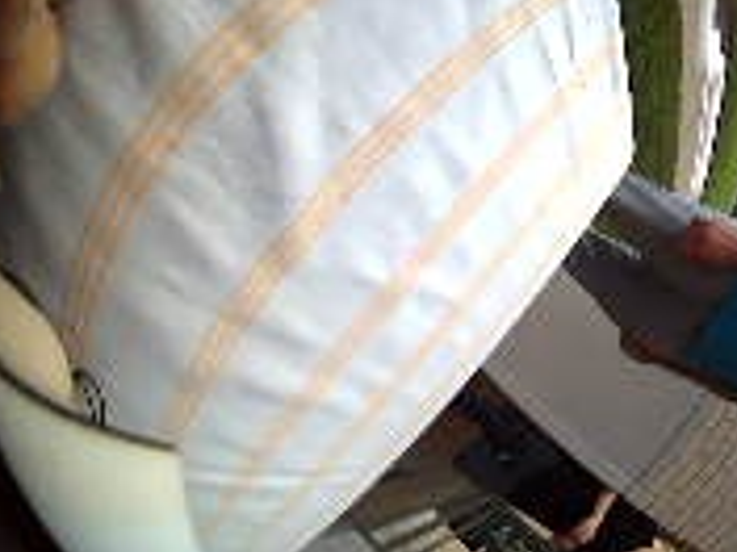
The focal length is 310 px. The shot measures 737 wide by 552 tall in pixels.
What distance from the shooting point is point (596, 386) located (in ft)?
4.054

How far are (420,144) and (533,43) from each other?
80 mm

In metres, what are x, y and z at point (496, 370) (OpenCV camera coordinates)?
(0.640, 0.535, 1.640)

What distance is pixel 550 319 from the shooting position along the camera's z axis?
1484 millimetres

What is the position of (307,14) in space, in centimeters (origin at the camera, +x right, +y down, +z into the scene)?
(-2.8, -7.7, 8.3)

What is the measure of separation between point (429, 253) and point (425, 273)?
0.014m

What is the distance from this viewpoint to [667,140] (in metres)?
1.644

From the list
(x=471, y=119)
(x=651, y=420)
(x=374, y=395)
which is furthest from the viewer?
(x=651, y=420)

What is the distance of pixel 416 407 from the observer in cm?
27.4

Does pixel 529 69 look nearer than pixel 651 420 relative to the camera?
Yes

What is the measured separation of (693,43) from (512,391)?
2868mm

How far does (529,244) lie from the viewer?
0.215 m

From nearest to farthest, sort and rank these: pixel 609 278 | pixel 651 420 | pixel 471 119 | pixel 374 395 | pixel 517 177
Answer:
1. pixel 471 119
2. pixel 517 177
3. pixel 374 395
4. pixel 609 278
5. pixel 651 420

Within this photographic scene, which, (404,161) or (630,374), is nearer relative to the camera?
(404,161)

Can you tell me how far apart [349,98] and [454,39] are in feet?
0.163

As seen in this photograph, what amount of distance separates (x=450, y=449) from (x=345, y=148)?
2.436 metres

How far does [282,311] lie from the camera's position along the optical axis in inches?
6.05

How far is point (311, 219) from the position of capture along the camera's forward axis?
0.132 meters

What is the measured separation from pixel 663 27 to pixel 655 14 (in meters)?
0.186

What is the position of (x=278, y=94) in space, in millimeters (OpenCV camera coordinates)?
(-34, -55, 97)

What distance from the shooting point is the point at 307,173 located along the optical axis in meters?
0.119

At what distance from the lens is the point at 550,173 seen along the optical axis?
17.6 cm
